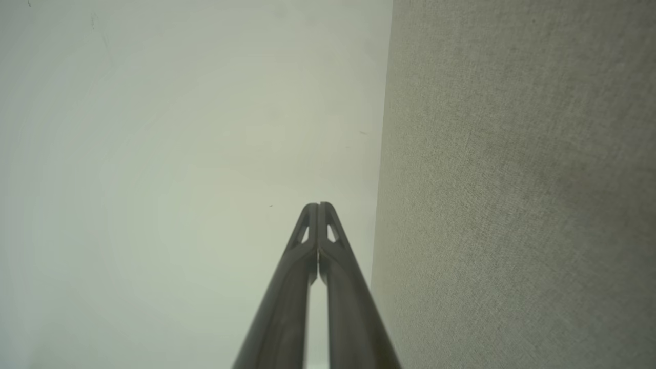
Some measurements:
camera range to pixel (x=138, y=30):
31cm
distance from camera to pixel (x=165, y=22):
32cm
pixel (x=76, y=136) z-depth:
35cm
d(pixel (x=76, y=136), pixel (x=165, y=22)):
20cm
